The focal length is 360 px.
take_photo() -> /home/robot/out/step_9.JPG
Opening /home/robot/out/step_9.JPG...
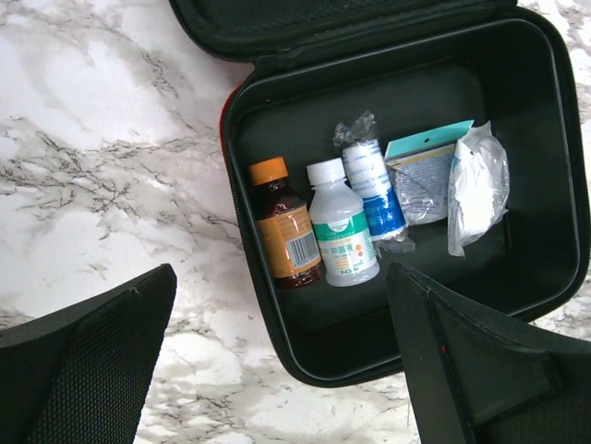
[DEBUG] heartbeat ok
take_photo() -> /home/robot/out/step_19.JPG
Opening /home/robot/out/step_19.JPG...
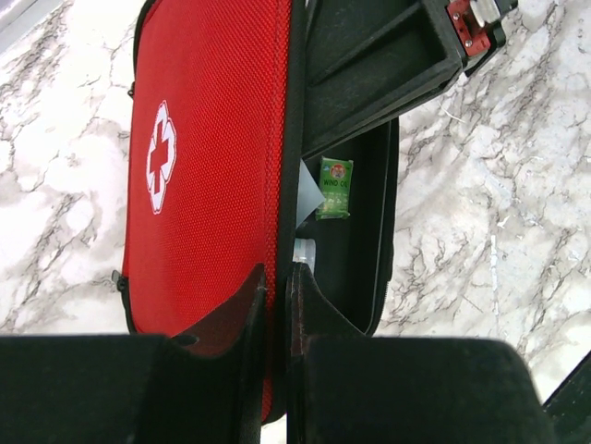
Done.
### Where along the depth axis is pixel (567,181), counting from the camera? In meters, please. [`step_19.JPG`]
0.419 meters

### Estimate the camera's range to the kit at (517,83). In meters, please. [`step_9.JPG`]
0.294 meters

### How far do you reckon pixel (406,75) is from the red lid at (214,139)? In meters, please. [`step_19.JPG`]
0.080 meters

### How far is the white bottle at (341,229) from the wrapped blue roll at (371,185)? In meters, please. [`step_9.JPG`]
0.047 meters

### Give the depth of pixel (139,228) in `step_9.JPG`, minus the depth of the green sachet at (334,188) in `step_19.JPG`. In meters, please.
-0.068 meters

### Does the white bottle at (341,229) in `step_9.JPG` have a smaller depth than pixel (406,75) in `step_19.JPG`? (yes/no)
no

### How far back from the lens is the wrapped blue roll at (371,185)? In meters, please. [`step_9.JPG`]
0.295 meters

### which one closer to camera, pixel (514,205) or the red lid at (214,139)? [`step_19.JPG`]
the red lid at (214,139)

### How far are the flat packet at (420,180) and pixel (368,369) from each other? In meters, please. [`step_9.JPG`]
0.158 meters

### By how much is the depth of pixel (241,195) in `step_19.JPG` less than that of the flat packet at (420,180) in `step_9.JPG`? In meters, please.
0.167 meters

